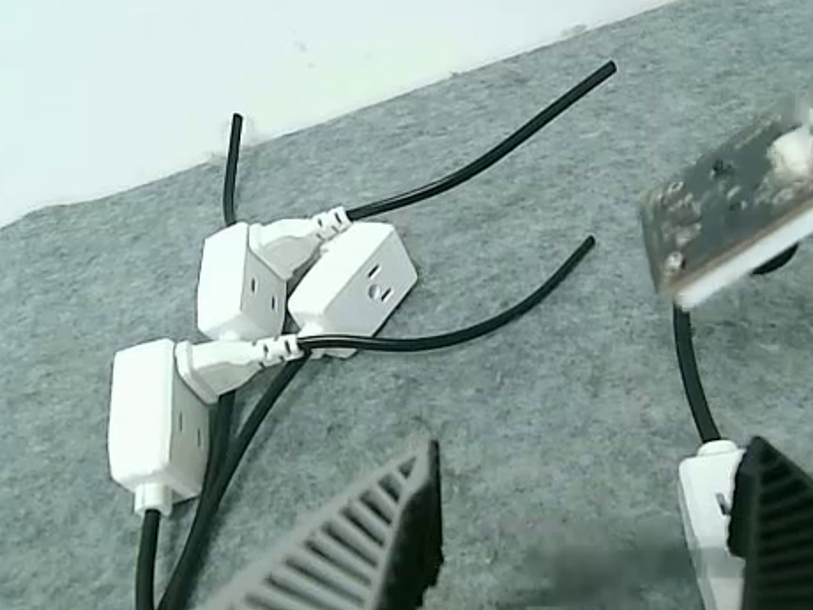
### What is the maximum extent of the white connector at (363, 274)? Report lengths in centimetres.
5.0 centimetres.

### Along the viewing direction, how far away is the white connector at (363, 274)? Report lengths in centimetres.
The white connector at (363, 274) sits about 29.3 centimetres away.

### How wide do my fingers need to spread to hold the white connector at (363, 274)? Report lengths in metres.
I'd put it at 0.033 metres.

